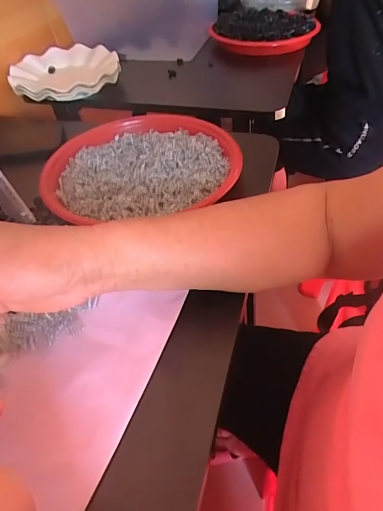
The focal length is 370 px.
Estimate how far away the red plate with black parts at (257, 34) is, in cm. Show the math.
Edges: (208, 29), (314, 36)
Physical size: about 23.2 cm
Size in the image = sqrt((314 - 208)^2 + (36 - 29)^2) = 106 px
Distance = focal length * physical size / size in the image = 370 * 23.2 / 106 = 81.0 cm
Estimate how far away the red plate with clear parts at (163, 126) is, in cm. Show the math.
Edges: (39, 181), (241, 150)
Physical size: about 25.9 cm
Size in the image = sqrt((241 - 39)^2 + (181 - 150)^2) = 204 px
Distance = focal length * physical size / size in the image = 370 * 25.9 / 204 = 47.0 cm
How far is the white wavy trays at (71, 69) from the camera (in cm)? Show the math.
Edges: (7, 81), (120, 65)
Physical size: about 20.6 cm
Size in the image = sqrt((120 - 7)^2 + (81 - 65)^2) = 114 px
Distance = focal length * physical size / size in the image = 370 * 20.6 / 114 = 66.9 cm
